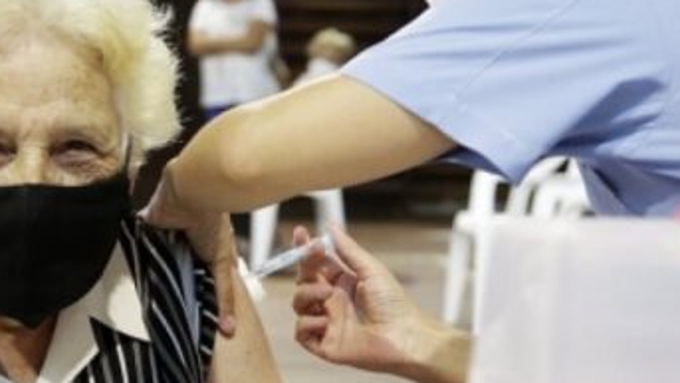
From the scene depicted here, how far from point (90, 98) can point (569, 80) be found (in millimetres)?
520

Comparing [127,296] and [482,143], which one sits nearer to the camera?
[482,143]

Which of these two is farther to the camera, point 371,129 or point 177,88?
point 177,88

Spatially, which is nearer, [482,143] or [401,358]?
[482,143]

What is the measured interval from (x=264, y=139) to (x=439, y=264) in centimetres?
823

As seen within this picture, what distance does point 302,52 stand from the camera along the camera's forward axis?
12.4 metres

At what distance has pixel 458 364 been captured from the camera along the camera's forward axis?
1.75 meters

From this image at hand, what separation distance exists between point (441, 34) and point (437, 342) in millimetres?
429

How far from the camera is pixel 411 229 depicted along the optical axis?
37.3 feet

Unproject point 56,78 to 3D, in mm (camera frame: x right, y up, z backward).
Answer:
(-275, 110, -1698)

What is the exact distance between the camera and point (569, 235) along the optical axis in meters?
0.88

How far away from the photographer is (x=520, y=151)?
1428 mm

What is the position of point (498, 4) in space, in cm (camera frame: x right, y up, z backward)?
(13, 15, -142)

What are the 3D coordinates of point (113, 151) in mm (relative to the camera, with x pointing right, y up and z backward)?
(-226, 40, -1753)

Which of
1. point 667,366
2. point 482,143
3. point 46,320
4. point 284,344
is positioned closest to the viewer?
point 667,366

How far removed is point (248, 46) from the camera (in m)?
9.41

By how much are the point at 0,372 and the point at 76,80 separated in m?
0.29

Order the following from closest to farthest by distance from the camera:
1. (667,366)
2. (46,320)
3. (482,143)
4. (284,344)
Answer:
(667,366), (482,143), (46,320), (284,344)

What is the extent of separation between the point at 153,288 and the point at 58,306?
0.14m

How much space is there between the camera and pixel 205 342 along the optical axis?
71.1 inches

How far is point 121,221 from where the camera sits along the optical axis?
1.71 m

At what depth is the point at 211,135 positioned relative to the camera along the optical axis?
61.2 inches

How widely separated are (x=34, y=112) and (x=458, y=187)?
1091cm
